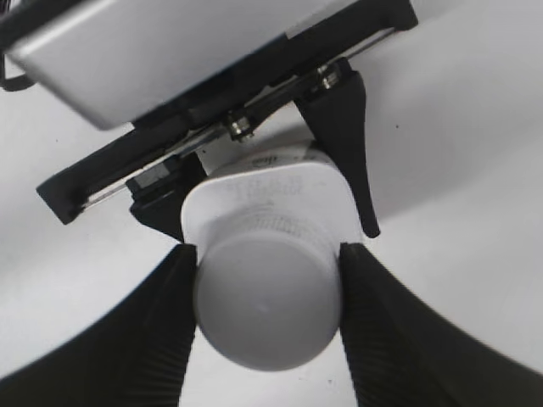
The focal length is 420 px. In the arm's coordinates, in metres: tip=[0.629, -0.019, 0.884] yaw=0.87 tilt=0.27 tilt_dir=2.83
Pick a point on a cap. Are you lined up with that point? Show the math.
Cap: pixel (267, 303)
Spot straight below the gripper: (269, 275)
Error right in the picture ≈ 0.002 m
Error up in the picture ≈ 0.001 m
Picture right, in the arm's axes = (cos(yaw), sin(yaw)) = (cos(0.87), sin(0.87)) = (0.645, 0.764)
Picture up, in the arm's axes = (-sin(yaw), cos(yaw)) = (-0.764, 0.645)
Move = error right · picture right + error up · picture up = 0.002 · (0.645, 0.764) + 0.001 · (-0.764, 0.645) = (0.001, 0.002) m
New position = tip + move = (0.629, -0.019) + (0.001, 0.002) = (0.630, -0.017) m
Distance to move = √(0.001² + 0.002²) = 0.002 m
Lined up (within 0.02 m)? 0.002 < 0.02, so yes
